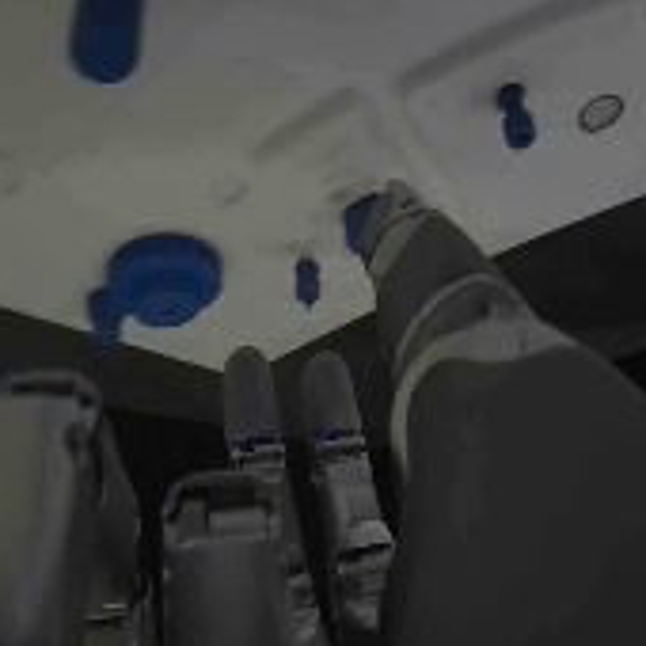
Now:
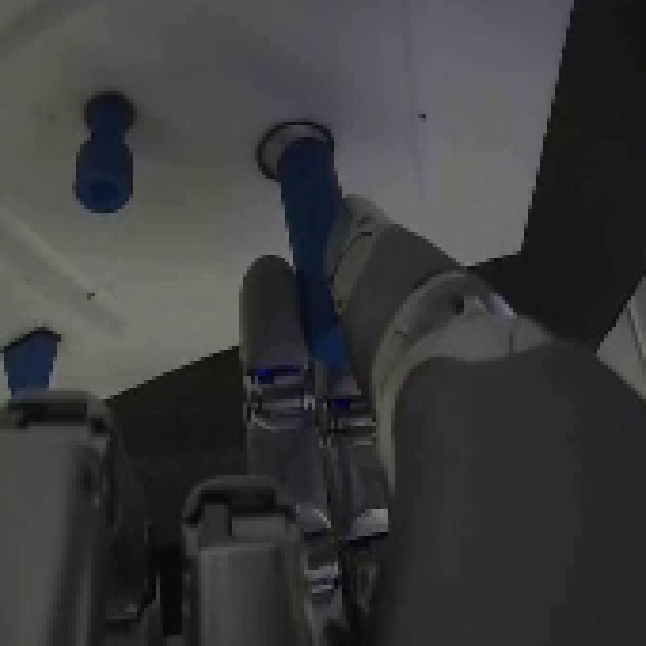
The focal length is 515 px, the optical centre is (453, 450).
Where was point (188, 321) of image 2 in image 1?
[499, 224]
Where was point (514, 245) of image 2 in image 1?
out of view
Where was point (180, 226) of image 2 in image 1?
[521, 157]
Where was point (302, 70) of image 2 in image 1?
[614, 68]
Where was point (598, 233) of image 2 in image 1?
out of view
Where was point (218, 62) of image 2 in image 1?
[573, 65]
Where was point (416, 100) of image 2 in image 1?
out of view
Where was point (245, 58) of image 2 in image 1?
[587, 63]
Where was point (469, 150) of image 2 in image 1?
out of view
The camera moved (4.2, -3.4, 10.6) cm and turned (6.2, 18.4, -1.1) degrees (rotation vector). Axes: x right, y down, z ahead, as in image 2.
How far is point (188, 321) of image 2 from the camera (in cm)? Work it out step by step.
In image 1: (499, 224)
Lens distortion: too large to triangulate
Estimated depth ≈ 19.4 cm
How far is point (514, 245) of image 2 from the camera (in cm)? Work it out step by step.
In image 1: out of view, so can't triangulate
Estimated depth ≈ 23.6 cm
